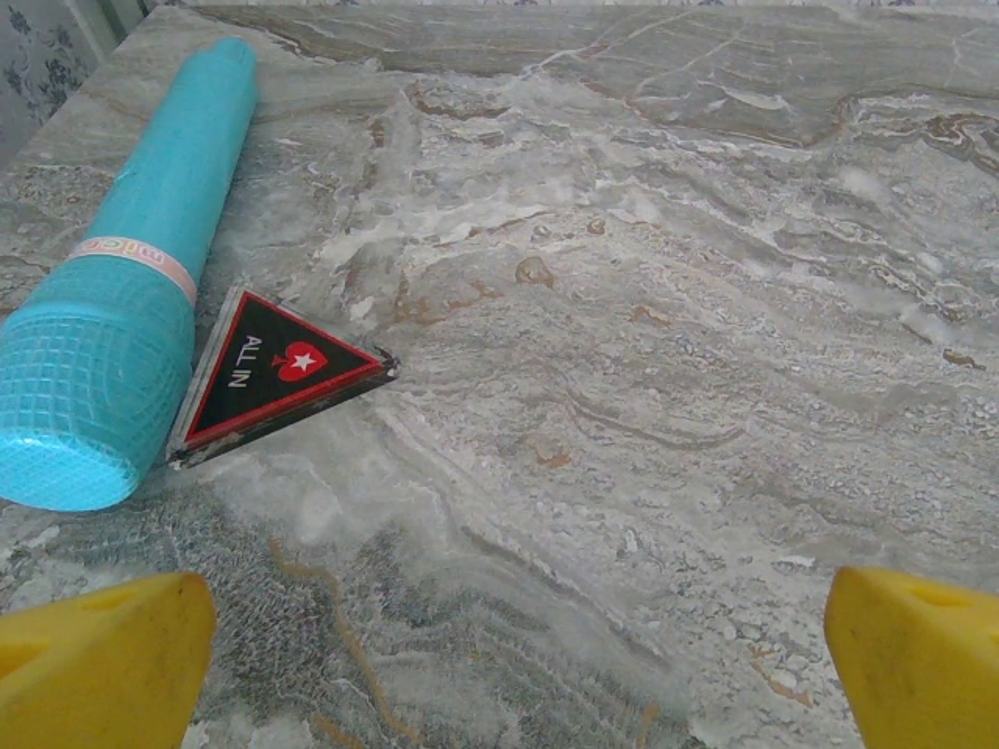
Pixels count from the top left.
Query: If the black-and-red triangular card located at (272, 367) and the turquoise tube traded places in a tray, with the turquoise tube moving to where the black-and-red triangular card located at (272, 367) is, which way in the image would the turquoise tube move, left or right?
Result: right
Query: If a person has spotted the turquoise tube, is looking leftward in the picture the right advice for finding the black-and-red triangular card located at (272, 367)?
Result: no
